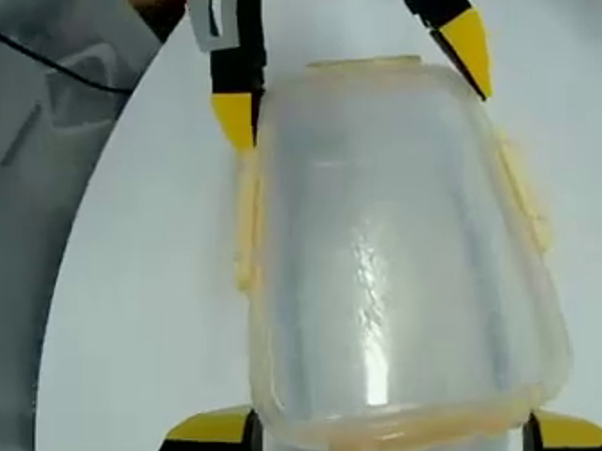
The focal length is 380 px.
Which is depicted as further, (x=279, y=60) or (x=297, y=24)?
(x=297, y=24)

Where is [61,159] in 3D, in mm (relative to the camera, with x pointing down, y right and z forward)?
(-63, -227, 302)

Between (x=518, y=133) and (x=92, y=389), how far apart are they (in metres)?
0.336

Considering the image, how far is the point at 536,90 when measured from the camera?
10.40 inches

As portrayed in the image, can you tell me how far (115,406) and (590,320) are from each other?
0.277 metres

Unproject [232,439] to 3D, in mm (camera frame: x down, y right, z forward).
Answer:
(56, -21, 90)

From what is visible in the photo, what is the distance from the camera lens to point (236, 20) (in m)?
0.160

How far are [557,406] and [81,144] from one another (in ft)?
1.379

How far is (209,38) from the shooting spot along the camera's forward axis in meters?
0.165

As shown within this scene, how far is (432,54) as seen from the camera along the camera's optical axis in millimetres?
303

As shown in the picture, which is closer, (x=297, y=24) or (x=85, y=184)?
(x=85, y=184)

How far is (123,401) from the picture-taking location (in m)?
0.187

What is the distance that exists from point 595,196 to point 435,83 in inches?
5.47

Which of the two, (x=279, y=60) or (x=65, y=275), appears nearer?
(x=65, y=275)

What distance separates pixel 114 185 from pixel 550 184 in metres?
0.321

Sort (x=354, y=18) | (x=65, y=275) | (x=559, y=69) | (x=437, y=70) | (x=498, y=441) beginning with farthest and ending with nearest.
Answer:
(x=354, y=18)
(x=559, y=69)
(x=65, y=275)
(x=437, y=70)
(x=498, y=441)

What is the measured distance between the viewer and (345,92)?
0.201 meters

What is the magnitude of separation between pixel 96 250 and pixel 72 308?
0.044 metres

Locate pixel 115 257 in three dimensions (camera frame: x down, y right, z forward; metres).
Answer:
(0.020, -0.129, 0.240)

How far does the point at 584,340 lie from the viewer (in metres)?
0.157

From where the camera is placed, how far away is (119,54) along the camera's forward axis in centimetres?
35.9

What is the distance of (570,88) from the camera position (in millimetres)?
262

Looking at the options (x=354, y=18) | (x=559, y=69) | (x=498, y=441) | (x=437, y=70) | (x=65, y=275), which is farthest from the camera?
(x=354, y=18)
